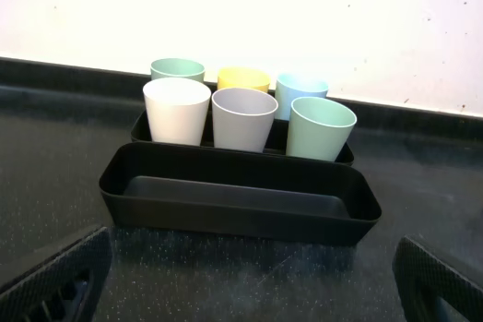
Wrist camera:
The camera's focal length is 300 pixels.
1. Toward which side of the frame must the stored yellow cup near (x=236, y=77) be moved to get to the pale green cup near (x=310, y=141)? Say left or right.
Right.
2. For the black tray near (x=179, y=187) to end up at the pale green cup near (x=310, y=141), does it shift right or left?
Right.
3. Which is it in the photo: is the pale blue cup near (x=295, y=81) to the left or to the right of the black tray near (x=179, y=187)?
Right.
